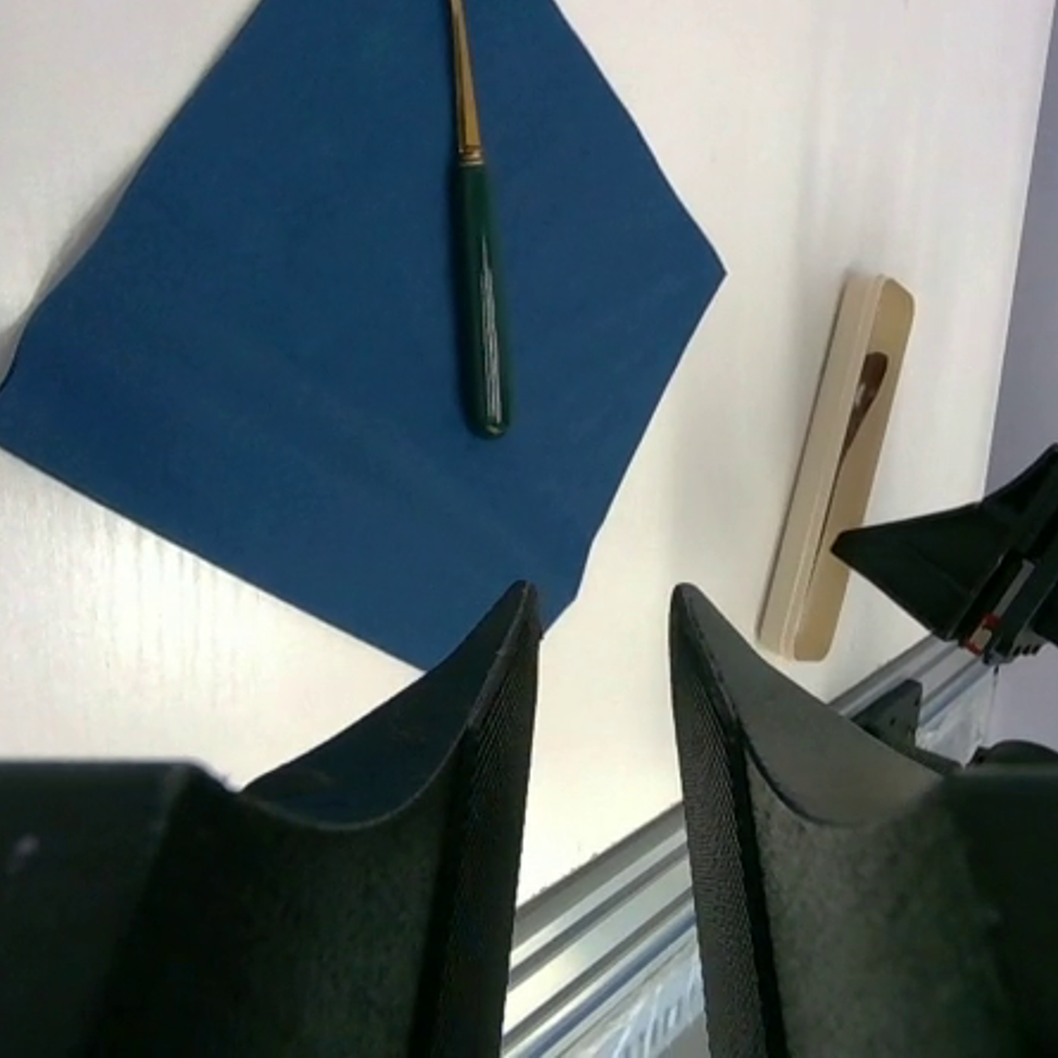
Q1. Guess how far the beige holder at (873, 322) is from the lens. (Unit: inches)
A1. 18.6 in

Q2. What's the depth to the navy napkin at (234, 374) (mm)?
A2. 232 mm

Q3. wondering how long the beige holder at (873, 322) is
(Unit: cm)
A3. 19.7 cm

